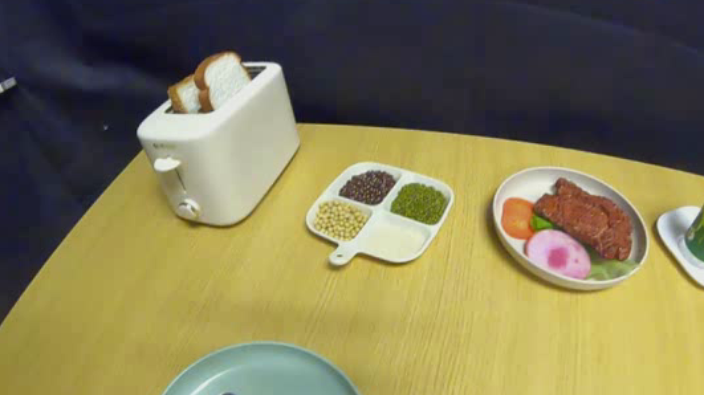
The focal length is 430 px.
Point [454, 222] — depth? 54.4 centimeters
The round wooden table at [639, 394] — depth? 31.3 centimeters
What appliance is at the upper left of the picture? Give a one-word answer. Toaster
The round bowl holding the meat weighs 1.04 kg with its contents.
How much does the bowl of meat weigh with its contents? 1.04 kg
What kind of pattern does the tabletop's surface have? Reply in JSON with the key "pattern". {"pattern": "wood grain"}
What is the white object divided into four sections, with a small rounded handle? A divided serving dish
